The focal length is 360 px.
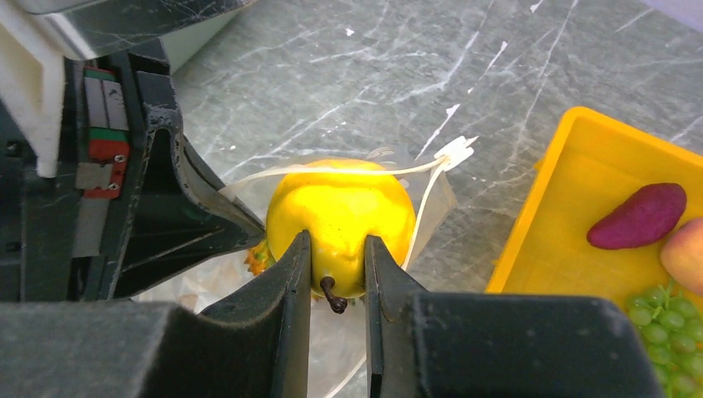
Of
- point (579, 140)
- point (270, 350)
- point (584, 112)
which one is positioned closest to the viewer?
point (270, 350)

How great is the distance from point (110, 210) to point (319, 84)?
0.40m

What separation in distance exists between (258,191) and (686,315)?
418 millimetres

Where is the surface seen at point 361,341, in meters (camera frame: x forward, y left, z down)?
(0.390, -0.003, 0.156)

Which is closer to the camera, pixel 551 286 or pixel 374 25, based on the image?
pixel 551 286

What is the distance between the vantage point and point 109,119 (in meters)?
0.09

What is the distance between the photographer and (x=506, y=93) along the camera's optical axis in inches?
17.88

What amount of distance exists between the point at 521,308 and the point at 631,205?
432 millimetres

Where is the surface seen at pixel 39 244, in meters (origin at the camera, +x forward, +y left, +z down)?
(0.095, 0.085, 0.013)

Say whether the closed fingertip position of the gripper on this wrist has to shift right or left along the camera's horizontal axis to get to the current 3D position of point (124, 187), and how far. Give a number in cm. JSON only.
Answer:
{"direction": "left", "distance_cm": 5.9}

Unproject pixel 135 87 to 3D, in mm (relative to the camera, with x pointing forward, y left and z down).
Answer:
(100, 63, -31)

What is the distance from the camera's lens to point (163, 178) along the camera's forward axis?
125mm

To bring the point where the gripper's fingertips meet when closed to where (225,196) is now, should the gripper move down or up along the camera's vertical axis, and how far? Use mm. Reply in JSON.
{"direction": "up", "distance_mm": 19}

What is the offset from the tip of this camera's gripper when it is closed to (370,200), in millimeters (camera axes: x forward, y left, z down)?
(12, -12, -17)

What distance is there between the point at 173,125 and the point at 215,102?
0.41 metres

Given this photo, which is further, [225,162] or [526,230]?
[225,162]

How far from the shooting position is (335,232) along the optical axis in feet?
0.46

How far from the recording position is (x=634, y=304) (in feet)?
1.20

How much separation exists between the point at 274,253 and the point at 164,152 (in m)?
0.07

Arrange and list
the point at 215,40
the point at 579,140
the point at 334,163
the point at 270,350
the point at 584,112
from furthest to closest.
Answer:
the point at 215,40, the point at 579,140, the point at 584,112, the point at 334,163, the point at 270,350

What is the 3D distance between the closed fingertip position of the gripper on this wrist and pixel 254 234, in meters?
0.07

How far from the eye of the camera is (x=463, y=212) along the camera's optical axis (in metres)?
0.42

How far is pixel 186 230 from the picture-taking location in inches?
6.30

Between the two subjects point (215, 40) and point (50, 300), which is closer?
point (50, 300)

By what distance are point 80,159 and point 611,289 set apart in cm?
46.9

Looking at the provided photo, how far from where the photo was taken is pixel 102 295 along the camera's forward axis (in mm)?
134

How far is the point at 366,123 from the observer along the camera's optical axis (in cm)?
45.3
